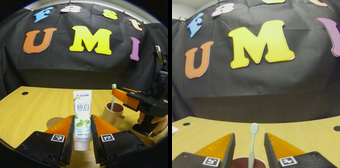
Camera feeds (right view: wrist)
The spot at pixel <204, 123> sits 517 mm from the camera.
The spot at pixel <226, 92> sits 531 mm from the camera.
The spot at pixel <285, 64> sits 455 mm from the camera.
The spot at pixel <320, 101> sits 406 mm from the camera.
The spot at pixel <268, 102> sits 475 mm from the camera.
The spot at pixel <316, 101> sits 412 mm from the camera.
